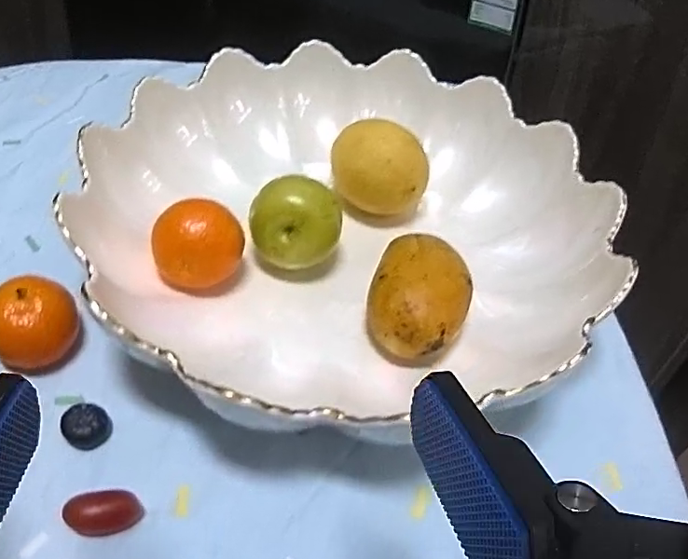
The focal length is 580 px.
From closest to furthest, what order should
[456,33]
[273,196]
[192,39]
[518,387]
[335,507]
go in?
[518,387], [335,507], [273,196], [456,33], [192,39]

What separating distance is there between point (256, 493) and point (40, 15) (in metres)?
0.74

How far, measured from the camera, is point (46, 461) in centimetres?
21.2

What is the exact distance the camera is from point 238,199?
0.34 metres

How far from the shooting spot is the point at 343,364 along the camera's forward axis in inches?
10.42

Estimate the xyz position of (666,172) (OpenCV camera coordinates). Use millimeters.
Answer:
(333, -96, 512)

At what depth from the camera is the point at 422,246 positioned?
0.918ft

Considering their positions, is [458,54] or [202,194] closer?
[202,194]

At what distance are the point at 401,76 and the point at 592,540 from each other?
344 millimetres

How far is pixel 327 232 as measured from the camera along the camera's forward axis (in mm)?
280

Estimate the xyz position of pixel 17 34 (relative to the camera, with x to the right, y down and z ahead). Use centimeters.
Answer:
(-44.1, -33.7, 64.7)

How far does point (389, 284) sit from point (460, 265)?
0.130 feet

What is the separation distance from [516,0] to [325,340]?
0.38 meters

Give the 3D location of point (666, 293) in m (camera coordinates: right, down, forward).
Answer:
(0.379, 0.024, 0.596)

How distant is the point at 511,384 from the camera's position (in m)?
0.23

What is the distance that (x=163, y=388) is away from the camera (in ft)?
0.82

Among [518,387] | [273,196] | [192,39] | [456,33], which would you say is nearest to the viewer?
[518,387]

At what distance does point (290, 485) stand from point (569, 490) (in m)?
0.16

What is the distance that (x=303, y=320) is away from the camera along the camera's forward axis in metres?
0.28

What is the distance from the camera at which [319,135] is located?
0.37 metres

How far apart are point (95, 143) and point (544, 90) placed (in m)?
0.42
